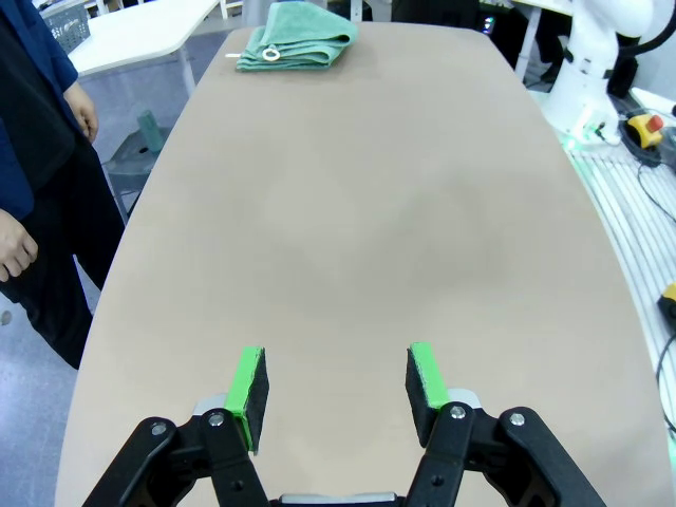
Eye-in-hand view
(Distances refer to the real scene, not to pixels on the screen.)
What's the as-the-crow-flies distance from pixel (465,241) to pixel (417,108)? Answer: 0.257 m.
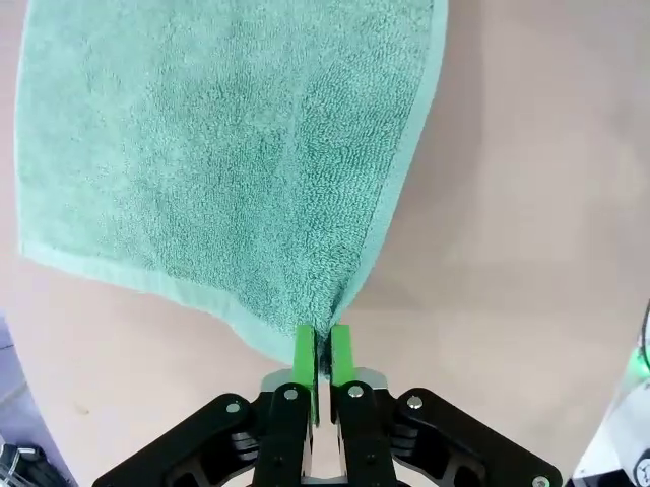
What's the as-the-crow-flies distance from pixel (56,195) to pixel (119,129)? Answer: 0.087 m.
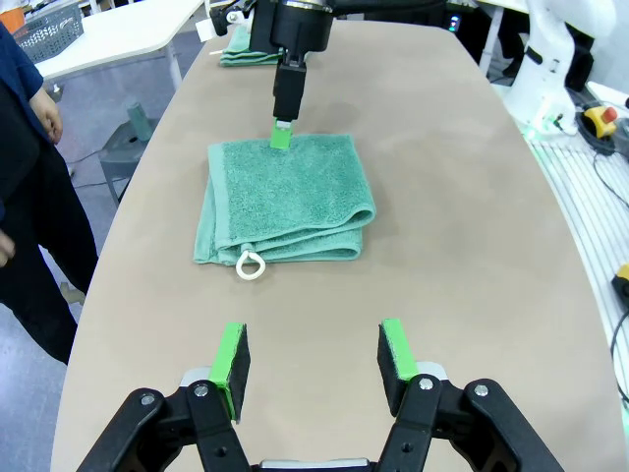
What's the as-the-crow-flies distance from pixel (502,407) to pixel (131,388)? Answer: 0.323 m.
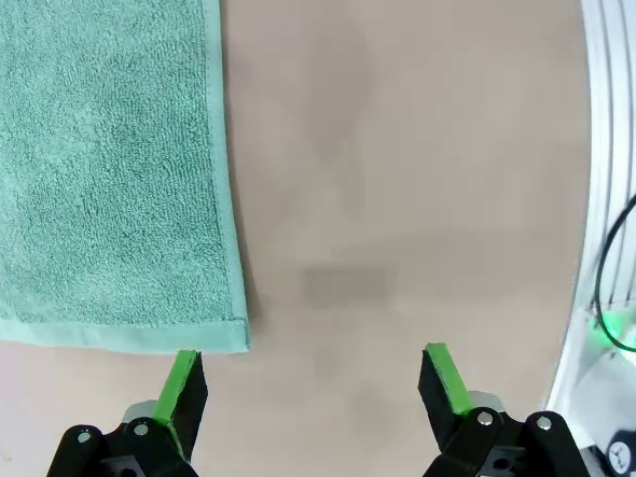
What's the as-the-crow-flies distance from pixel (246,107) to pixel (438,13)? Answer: 0.095 m.
